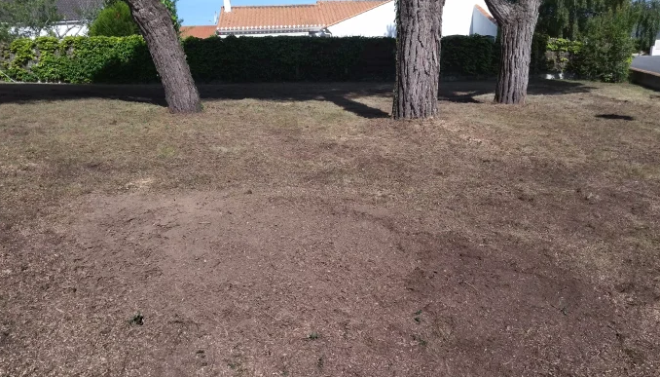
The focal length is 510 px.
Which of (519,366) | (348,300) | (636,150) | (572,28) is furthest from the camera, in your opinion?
(572,28)

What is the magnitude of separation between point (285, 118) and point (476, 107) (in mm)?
4027

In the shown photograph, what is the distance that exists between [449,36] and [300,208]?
1383cm

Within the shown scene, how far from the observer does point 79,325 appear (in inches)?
116

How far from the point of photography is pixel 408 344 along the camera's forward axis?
2.88 metres

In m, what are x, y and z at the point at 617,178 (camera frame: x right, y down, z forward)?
(3.30, -0.11, 5.79)

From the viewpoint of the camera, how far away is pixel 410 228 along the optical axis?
436 centimetres

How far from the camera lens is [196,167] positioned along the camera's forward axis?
590cm

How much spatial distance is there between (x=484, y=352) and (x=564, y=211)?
8.18 ft

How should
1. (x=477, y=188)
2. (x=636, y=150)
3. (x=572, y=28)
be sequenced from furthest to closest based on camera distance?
(x=572, y=28)
(x=636, y=150)
(x=477, y=188)

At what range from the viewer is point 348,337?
291 cm

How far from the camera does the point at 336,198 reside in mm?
5027

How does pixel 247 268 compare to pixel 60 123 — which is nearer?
pixel 247 268

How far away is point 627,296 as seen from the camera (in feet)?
11.0

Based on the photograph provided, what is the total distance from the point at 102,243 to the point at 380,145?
161 inches

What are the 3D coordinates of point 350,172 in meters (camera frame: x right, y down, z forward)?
(0.24, -0.18, 5.89)

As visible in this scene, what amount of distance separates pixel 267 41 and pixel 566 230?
43.4 ft

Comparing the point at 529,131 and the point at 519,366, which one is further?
the point at 529,131

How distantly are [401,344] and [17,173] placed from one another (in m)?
4.67

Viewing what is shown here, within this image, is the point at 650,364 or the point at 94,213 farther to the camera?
the point at 94,213

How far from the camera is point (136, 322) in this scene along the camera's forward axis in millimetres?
2980

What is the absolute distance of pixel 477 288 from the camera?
3421 millimetres

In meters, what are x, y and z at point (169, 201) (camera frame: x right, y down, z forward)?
(-1.52, 0.12, 4.82)
